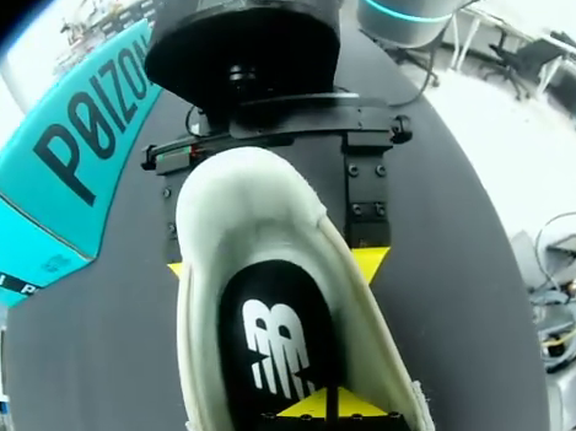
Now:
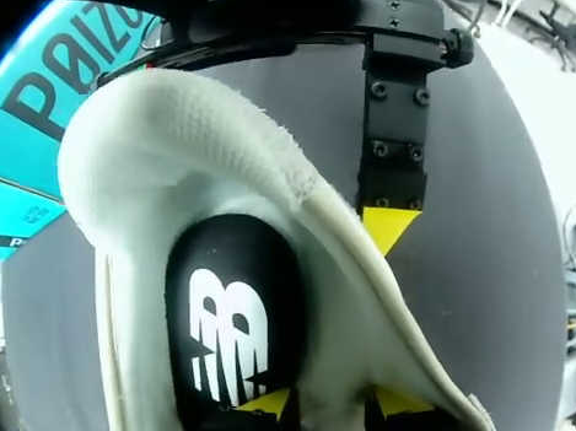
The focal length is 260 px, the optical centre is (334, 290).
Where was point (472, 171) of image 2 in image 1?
[428, 217]
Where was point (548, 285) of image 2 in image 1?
[508, 296]
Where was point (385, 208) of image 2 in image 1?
[364, 248]
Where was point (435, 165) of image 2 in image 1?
[397, 215]
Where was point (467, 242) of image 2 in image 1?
[431, 272]
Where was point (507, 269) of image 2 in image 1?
[469, 287]
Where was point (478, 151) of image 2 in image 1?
[432, 200]
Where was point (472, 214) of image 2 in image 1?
[432, 250]
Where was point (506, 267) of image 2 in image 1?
[467, 285]
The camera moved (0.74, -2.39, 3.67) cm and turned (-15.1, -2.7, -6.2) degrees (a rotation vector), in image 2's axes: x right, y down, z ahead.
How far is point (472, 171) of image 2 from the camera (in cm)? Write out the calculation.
In image 1: (428, 217)
Lens distortion: too large to triangulate
Depth by eye ≈ 13.6 cm
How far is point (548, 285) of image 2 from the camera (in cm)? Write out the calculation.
In image 1: (508, 296)
Lens distortion: too large to triangulate
Depth by eye ≈ 13.4 cm
